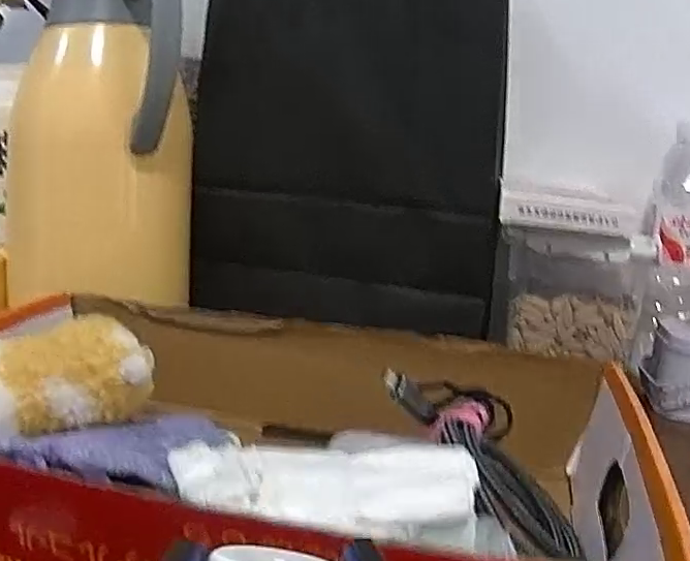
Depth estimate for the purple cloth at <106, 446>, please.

27.6 centimeters

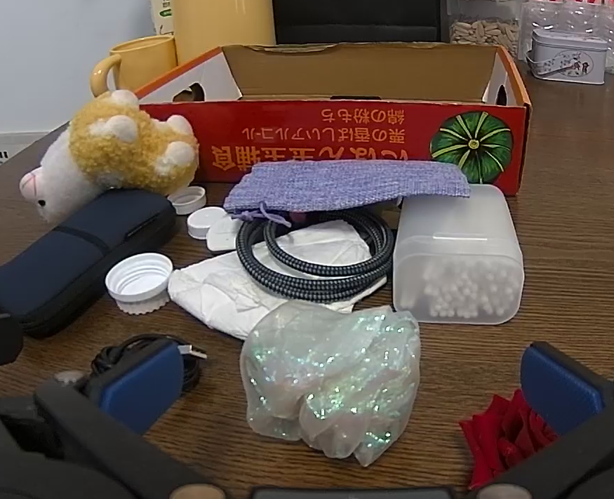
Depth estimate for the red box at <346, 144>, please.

37.2 centimeters

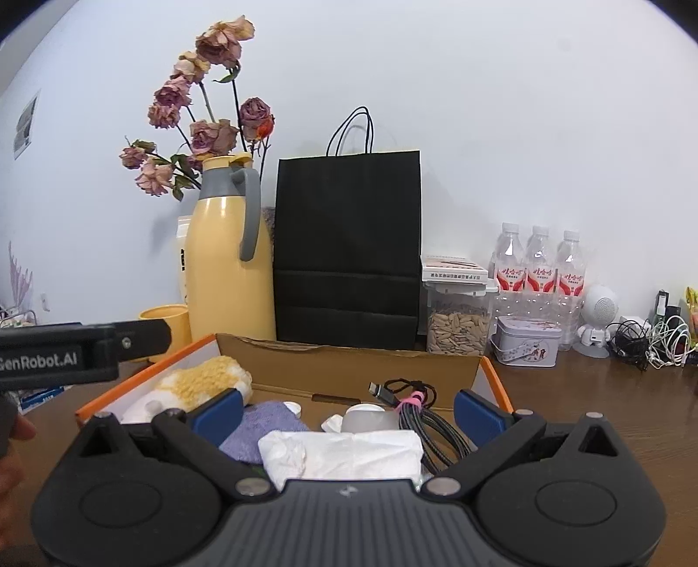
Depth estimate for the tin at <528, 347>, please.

45.6 centimeters

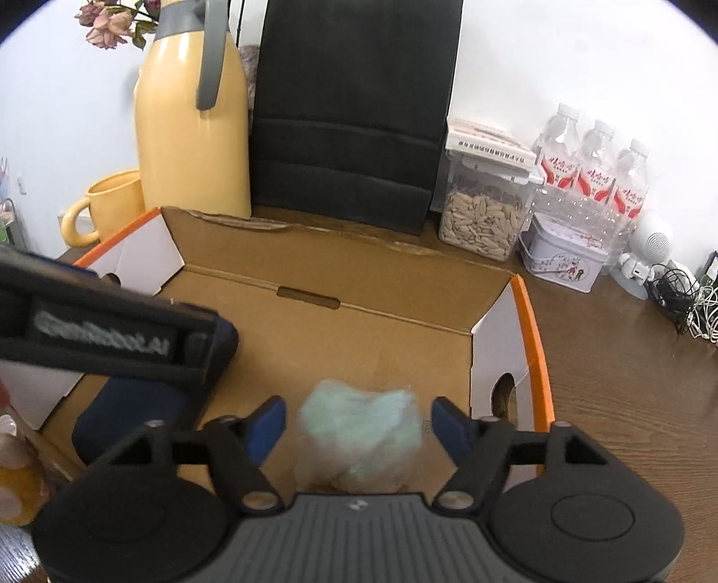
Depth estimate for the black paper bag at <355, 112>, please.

34.3 centimeters

